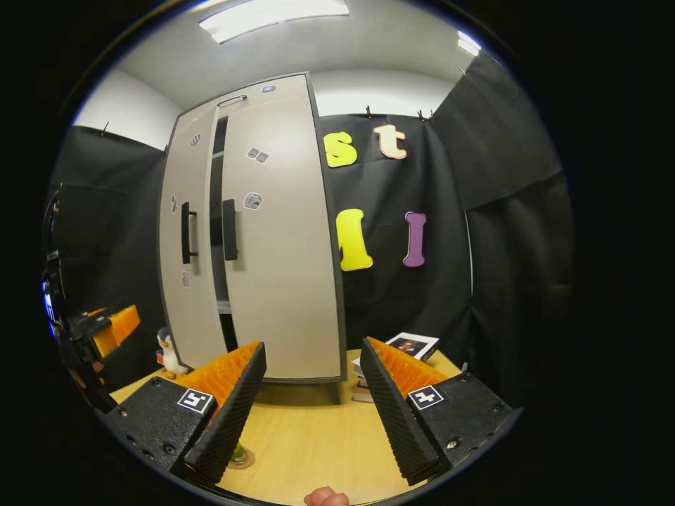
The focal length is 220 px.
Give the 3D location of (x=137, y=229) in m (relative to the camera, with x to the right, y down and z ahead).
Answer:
(-0.981, -0.172, 0.682)

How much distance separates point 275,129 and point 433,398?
22.21 inches

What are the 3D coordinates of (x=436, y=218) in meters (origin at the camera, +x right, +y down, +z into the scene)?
(0.495, -0.198, 0.954)

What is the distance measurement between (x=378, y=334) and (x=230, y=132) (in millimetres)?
1056

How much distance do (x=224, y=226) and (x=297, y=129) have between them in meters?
0.31

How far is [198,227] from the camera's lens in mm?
364

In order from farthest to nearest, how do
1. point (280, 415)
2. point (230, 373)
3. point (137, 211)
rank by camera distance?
point (137, 211) > point (280, 415) > point (230, 373)

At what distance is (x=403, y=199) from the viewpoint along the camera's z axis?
947mm

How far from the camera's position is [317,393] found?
0.43 meters

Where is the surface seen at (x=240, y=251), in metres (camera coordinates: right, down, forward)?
(-0.186, -0.006, 0.385)

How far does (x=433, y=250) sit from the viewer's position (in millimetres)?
953

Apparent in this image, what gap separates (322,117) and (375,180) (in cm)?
53.6

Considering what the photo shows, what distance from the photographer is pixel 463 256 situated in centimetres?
95.2

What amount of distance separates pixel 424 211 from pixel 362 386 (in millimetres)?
877

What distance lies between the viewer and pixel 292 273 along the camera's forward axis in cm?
39.0

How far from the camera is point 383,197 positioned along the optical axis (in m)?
0.94

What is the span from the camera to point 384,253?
3.070 feet

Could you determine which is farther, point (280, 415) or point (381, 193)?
point (381, 193)

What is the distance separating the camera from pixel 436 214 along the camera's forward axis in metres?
0.95

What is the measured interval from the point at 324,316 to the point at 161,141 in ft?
5.45

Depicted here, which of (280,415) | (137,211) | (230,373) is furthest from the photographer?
(137,211)

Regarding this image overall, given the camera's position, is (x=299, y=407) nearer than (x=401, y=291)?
Yes

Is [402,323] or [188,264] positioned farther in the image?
[402,323]
